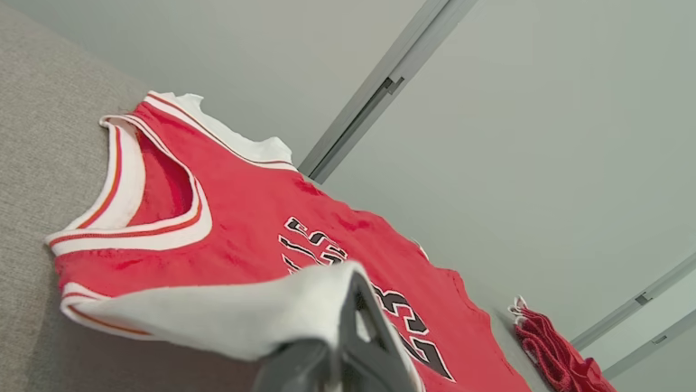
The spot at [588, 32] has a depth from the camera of 82 centimeters.
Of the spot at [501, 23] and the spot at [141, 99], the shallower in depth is the spot at [141, 99].
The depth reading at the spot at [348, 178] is 89 centimeters.
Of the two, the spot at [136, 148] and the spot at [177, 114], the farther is the spot at [177, 114].
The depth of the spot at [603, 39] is 84 centimeters.
